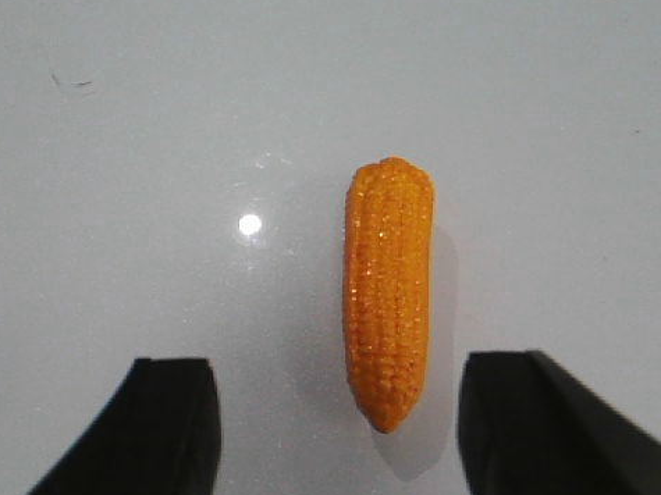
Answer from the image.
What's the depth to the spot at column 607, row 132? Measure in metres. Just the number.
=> 0.393
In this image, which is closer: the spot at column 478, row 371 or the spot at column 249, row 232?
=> spot at column 478, row 371
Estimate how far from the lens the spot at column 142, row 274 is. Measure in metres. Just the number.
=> 0.383
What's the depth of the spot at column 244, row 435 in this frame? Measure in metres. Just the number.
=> 0.337
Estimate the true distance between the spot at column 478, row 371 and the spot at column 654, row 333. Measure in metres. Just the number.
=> 0.268
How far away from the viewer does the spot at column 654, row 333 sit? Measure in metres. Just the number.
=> 0.338
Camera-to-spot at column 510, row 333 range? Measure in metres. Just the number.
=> 0.346
